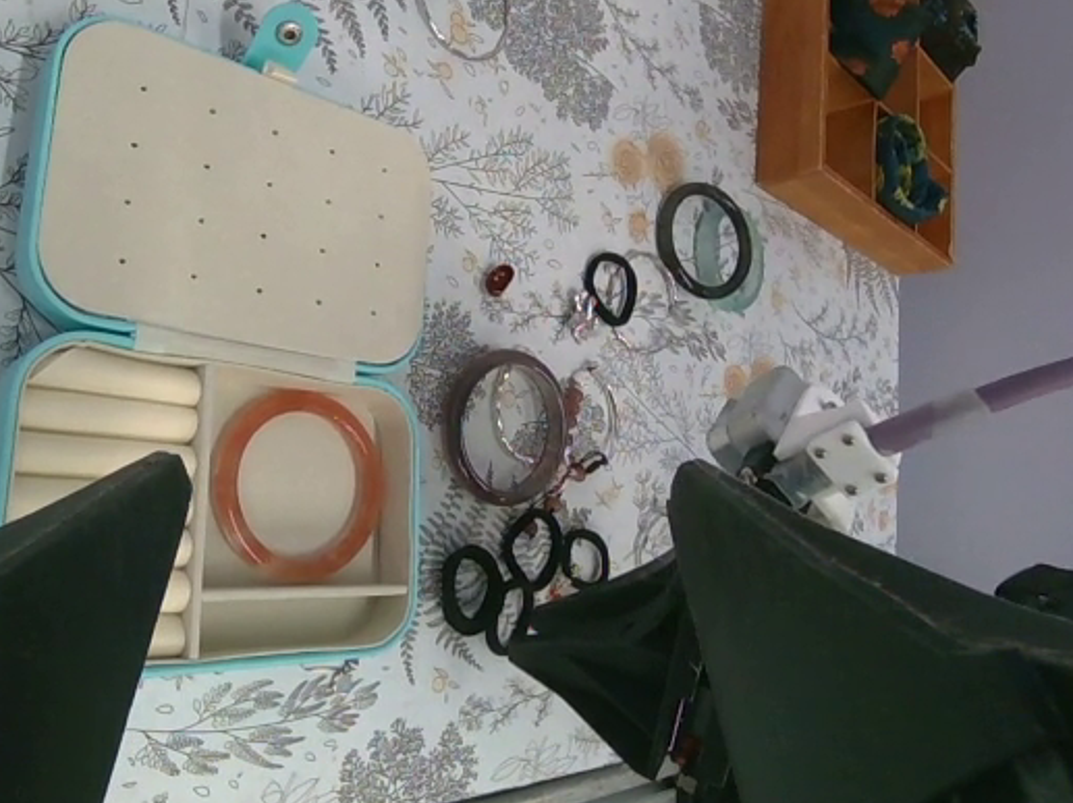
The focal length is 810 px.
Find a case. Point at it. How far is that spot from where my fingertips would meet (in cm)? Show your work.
Where the fingertips would meet: at (417, 477), depth ≈ 14.9 cm
Case: at (223, 229), depth ≈ 29.3 cm
Forward = object depth - fingertip depth = 29.3 - 14.9 = 14.4 cm
Right of the fingertips ≈ -7.4 cm
Down from the fingertips ≈ -7.2 cm
Total distance = √(forward² + right² + down²) = √(14.4² + (-7.4)² + (-7.2)²) = 17.7 cm
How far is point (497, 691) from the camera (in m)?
0.405
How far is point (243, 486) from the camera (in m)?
0.310
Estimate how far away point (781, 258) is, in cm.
61.2
